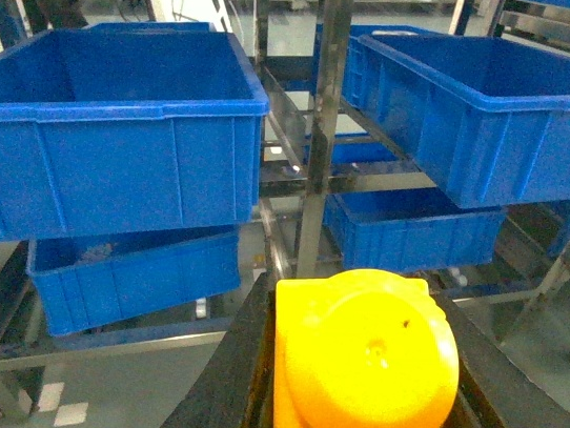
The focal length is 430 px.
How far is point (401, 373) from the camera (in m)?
0.07
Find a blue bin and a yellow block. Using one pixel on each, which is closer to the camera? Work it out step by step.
Blue bin: pixel (97, 133), depth ≈ 45.2 cm
Yellow block: pixel (368, 353), depth ≈ 6.5 cm
Depths: 6.5 < 45.2
Closer: yellow block
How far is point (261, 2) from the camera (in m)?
1.20
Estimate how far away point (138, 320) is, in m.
1.06
